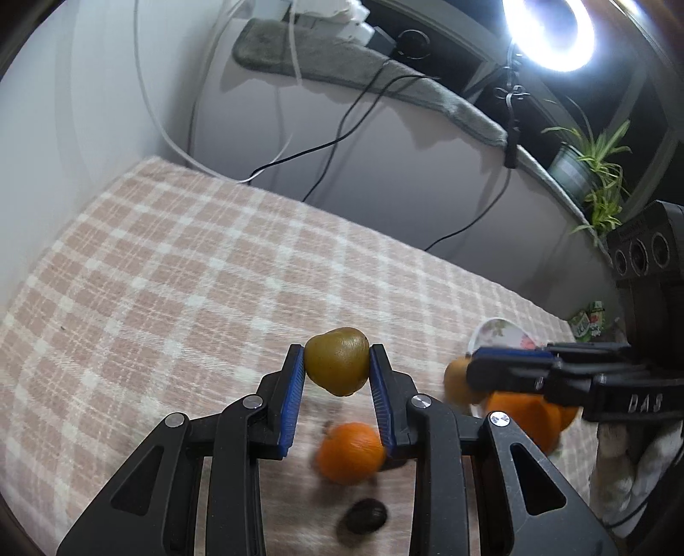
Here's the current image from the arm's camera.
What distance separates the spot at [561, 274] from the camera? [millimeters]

The camera is 531 millimeters from the spot at [561, 274].

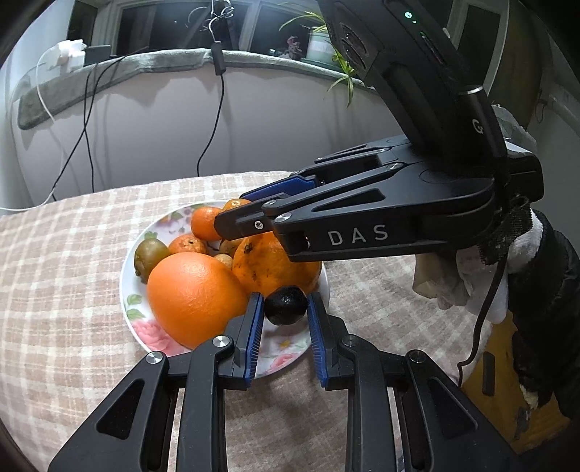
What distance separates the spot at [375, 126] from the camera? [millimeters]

The camera is 553 millimeters from the spot at [375, 126].

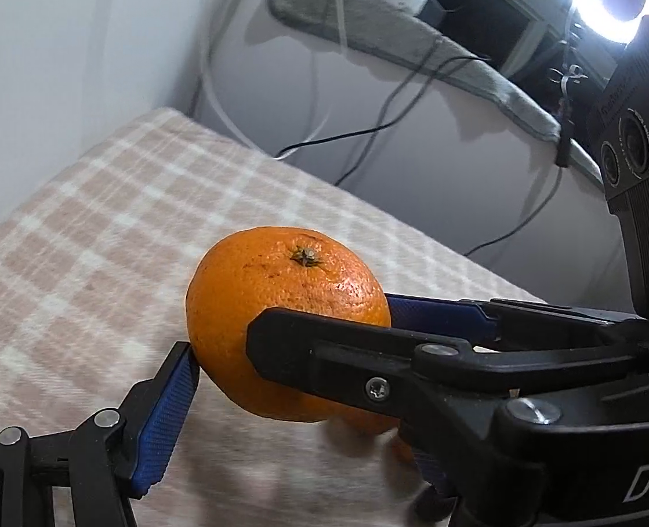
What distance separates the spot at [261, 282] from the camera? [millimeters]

The camera is 101 millimeters from the spot at [261, 282].

